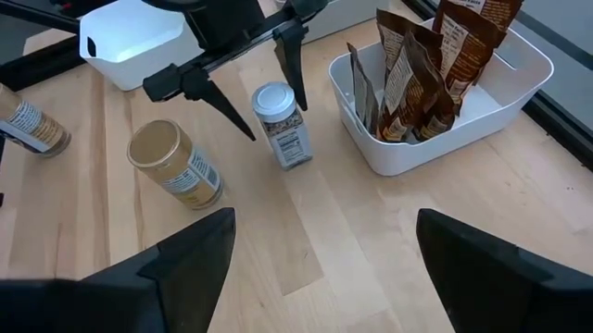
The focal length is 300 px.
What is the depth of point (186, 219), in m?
0.372
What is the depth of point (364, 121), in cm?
32.6
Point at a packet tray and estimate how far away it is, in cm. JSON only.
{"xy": [519, 88], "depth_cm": 32.8}
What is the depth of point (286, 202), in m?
0.358
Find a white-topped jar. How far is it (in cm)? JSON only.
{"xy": [281, 124], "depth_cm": 30.2}
